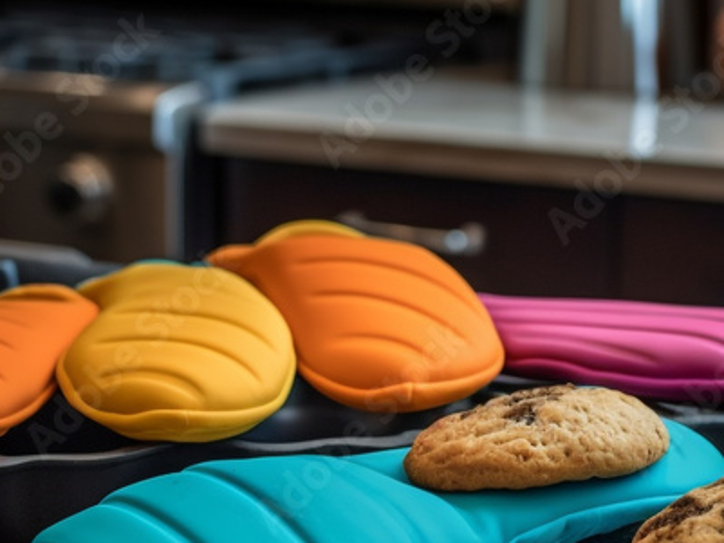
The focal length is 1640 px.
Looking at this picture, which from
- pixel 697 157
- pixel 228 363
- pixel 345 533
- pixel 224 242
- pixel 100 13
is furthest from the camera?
pixel 100 13

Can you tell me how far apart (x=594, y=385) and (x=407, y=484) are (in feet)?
0.57

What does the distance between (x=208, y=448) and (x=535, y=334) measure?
185 mm

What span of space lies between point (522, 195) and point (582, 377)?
1.00m

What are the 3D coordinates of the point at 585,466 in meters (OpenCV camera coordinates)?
(0.09, 0.08, 0.63)

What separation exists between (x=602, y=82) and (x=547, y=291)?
1.75 feet

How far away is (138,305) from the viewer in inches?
29.5

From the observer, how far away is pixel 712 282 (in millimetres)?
1667

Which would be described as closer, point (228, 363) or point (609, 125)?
point (228, 363)

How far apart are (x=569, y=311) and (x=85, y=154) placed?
4.07 feet

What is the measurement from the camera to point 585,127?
185 centimetres

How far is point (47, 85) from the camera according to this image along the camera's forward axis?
6.54 feet

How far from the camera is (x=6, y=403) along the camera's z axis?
70 cm

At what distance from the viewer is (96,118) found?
6.40ft

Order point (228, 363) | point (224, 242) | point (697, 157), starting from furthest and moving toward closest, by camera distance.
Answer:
point (224, 242), point (697, 157), point (228, 363)

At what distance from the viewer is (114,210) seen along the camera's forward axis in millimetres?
1950

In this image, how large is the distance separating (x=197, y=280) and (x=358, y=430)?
0.11 m

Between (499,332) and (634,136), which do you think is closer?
(499,332)

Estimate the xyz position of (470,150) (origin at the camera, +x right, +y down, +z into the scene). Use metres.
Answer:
(0.12, -0.13, 1.76)

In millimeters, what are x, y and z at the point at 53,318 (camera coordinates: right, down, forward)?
(-138, 22, 757)

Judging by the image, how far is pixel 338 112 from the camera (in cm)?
194

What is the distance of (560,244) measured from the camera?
1.74m
